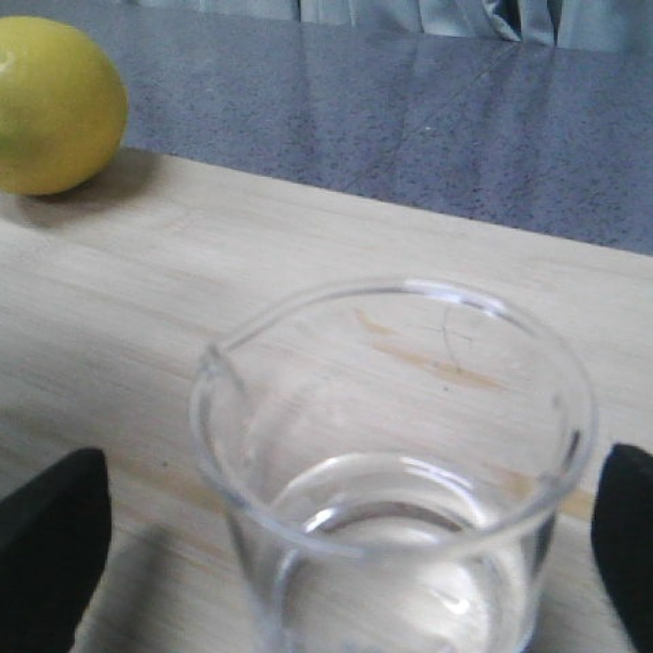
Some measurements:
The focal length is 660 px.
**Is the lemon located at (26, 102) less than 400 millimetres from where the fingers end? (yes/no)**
yes

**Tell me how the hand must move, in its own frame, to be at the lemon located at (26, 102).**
left by 115 millimetres, up by 57 millimetres and forward by 146 millimetres

